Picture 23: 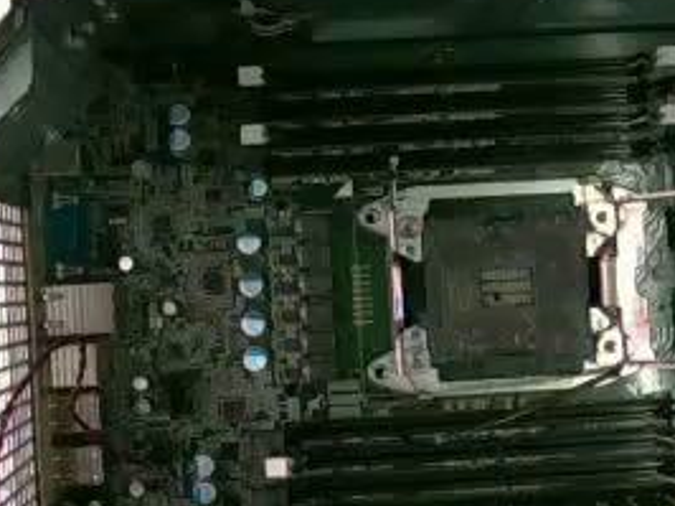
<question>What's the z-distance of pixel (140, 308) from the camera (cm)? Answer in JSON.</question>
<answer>{"answer_cm": 36}</answer>
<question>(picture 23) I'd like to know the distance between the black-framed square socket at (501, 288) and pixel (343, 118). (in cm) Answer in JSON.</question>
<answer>{"answer_cm": 8}</answer>
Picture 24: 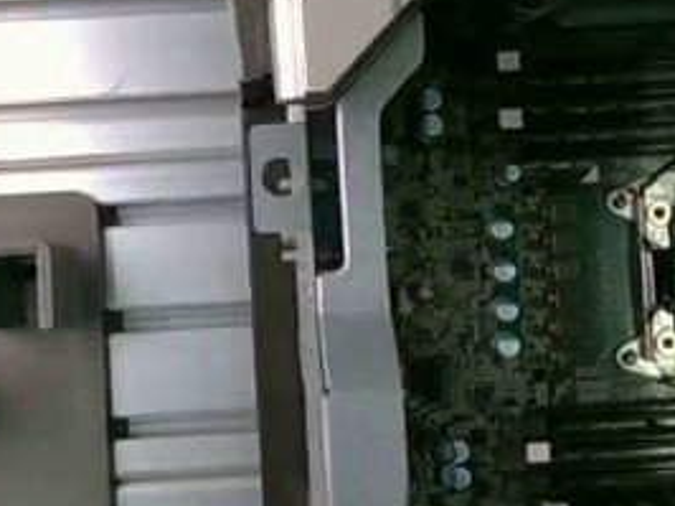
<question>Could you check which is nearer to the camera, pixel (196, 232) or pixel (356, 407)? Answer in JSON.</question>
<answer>{"answer": "pixel (356, 407)"}</answer>
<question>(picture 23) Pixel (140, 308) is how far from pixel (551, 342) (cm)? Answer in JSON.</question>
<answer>{"answer_cm": 15}</answer>
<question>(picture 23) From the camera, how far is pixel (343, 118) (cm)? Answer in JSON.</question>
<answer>{"answer_cm": 36}</answer>
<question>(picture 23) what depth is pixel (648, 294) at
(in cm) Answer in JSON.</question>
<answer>{"answer_cm": 37}</answer>
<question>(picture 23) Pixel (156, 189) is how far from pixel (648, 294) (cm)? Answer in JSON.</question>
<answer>{"answer_cm": 18}</answer>
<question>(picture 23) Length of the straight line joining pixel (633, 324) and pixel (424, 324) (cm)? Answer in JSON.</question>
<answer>{"answer_cm": 7}</answer>
